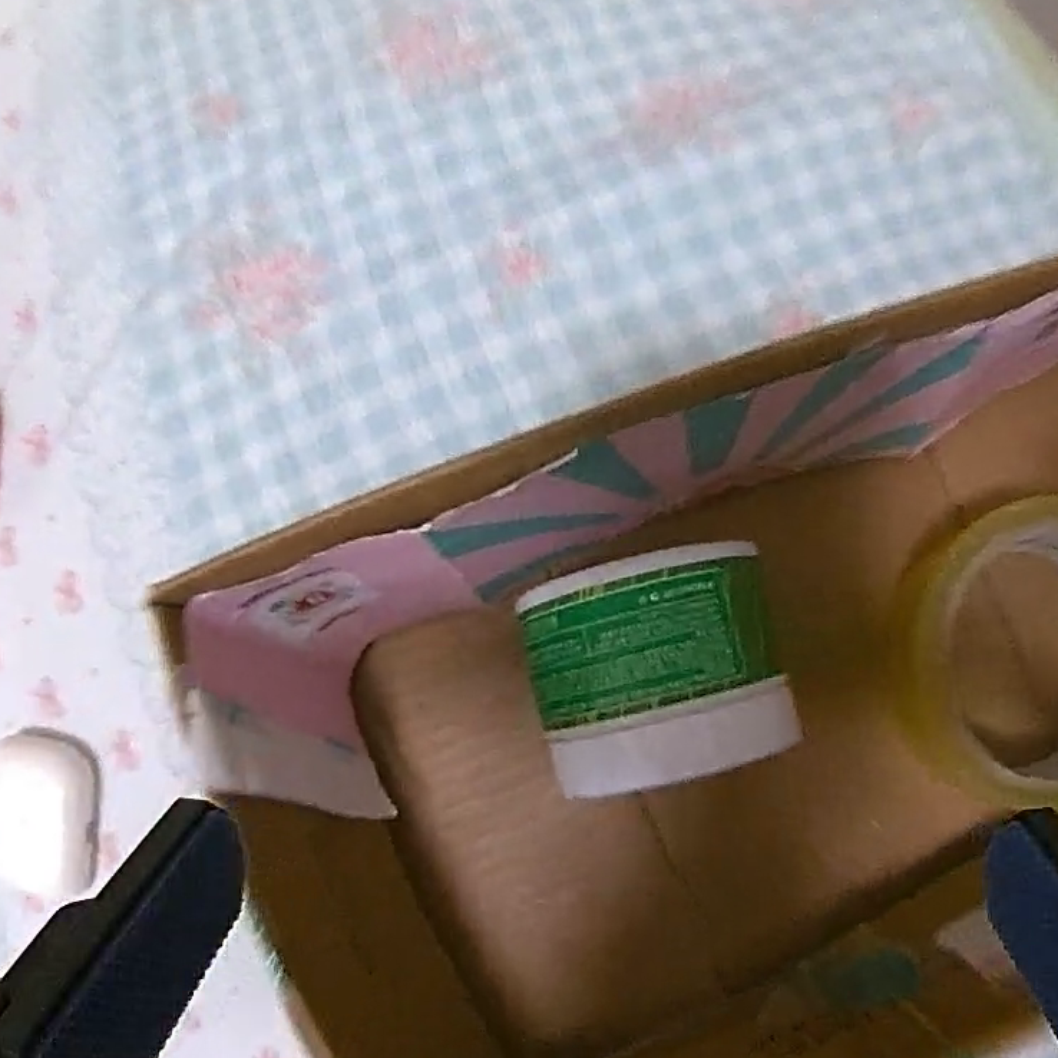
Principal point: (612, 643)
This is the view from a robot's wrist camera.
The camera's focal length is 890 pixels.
- Report x, y, z in cm for the green-labelled white jar, relative to the camera, with axes x right, y down, z forward.
= 0.7, 1.9, 17.7
